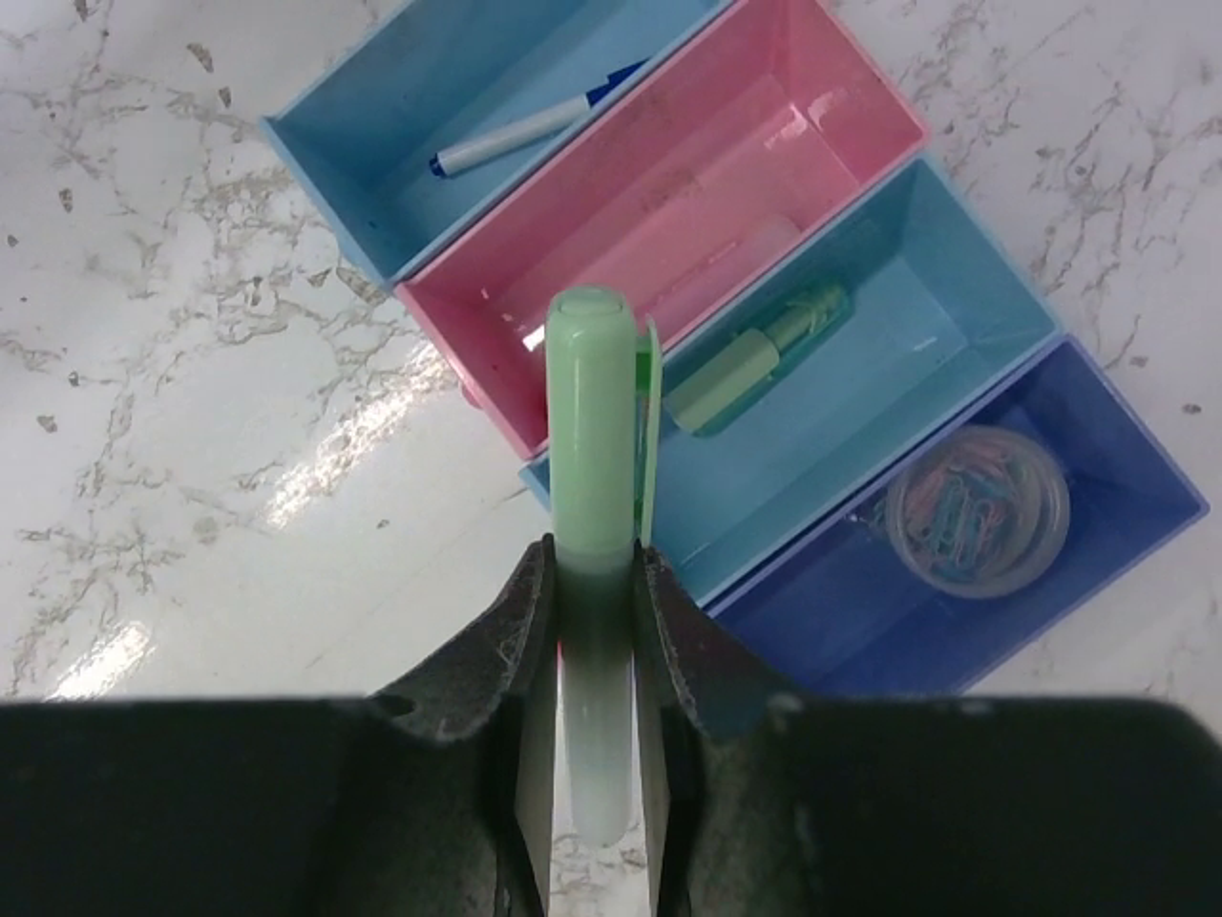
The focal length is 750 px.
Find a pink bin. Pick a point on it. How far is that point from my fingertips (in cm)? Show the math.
Where the fingertips would meet: pixel (597, 565), depth ≈ 14.9 cm
Pink bin: pixel (770, 123), depth ≈ 30.4 cm
Forward = object depth - fingertip depth = 30.4 - 14.9 = 15.5 cm
Right of the fingertips ≈ 6.9 cm
Down from the fingertips ≈ -15.9 cm
Straight-line distance = √(forward² + right² + down²) = √(15.5² + 6.9² + (-15.9)²) = 23.3 cm
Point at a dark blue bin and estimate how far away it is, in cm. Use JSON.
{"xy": [833, 610], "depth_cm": 31.4}
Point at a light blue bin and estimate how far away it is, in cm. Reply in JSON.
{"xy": [451, 71], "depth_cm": 29.2}
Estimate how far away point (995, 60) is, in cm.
29.9
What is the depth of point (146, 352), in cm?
34.2
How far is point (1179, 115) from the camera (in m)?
0.29
